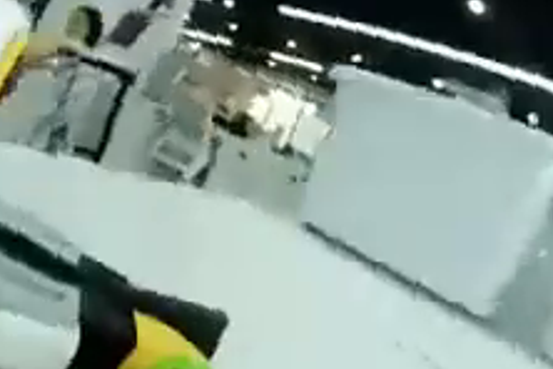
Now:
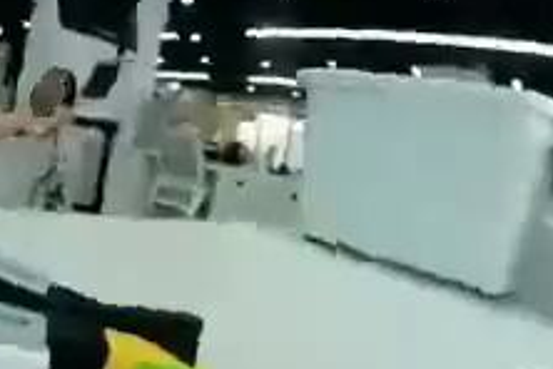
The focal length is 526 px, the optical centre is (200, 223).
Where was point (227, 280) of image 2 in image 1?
[231, 263]
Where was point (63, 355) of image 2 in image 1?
[91, 336]
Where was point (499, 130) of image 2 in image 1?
[516, 167]
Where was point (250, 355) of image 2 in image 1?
[250, 350]
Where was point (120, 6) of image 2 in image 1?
out of view
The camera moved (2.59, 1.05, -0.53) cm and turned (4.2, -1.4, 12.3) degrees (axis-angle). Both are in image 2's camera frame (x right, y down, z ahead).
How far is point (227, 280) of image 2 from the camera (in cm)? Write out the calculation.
Same point in image 1: (231, 263)
Lens distortion: small
Corrected for the turn = (231, 263) rotated by (-4.2, 1.4, -12.3) degrees = (256, 293)
Disparity in x = 256 − 227 = 29 px
Pixels from centre = 256 − 200 = 56 px
Depth = (focal length × move right − pixels from centre × move ahead) / disparity = (526 × 2.59 − 56 × (-0.53)) / 29 = (1362.34 − (-29.68)) / 29 = 1392.02 / 29 = 48.0 cm
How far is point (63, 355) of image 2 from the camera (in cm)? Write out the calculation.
Same point in image 1: (91, 336)
Lens distortion: too large to triangulate
Estimated depth ≈ 16.0 cm
